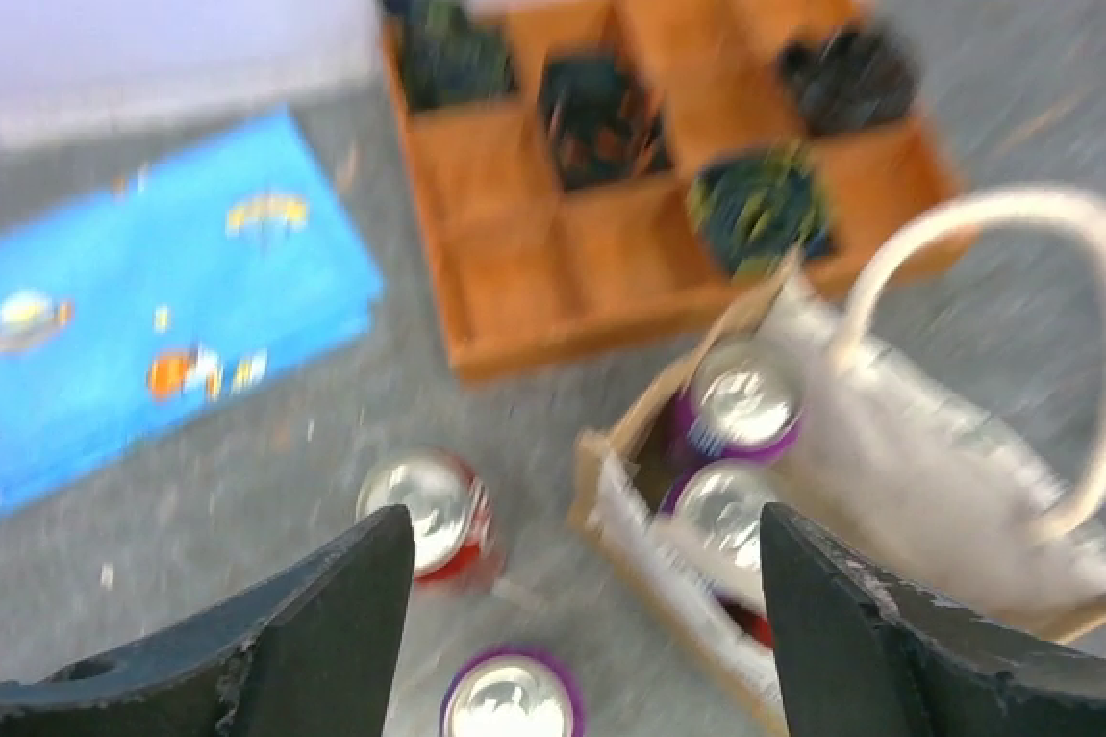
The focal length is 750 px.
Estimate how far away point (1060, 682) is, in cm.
6.5
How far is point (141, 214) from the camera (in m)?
0.51
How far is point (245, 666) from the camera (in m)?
0.08
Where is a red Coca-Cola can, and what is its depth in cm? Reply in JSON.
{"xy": [460, 555], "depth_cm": 34.5}
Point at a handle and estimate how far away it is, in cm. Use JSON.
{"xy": [1097, 224], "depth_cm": 24.8}
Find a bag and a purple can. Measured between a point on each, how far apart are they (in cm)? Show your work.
Bag: pixel (914, 474), depth ≈ 38.4 cm
Purple can: pixel (739, 406), depth ≈ 36.5 cm
Offset in the image plane ≈ 10.0 cm
Depth offset = 38.4 − 36.5 = 1.9 cm
Total distance = √(offset in the image plane² + depth offset²) = √(10.0² + 1.9²) = 10.2 cm
